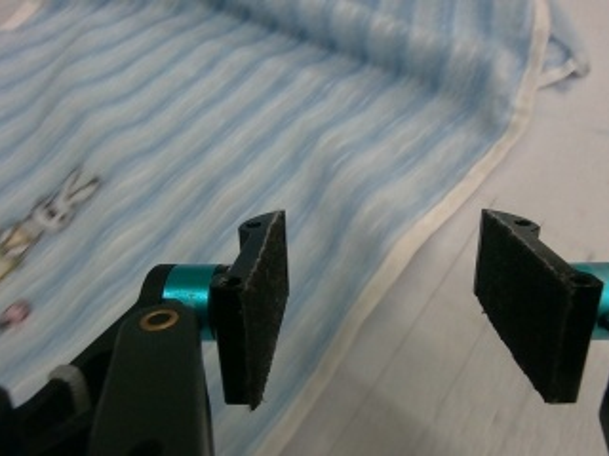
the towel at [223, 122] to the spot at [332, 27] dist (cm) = 7.8
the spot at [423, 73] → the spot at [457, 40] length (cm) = 2.3
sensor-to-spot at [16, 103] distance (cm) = 21.0
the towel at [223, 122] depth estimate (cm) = 19.1
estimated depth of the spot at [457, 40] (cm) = 19.4
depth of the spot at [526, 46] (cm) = 18.9
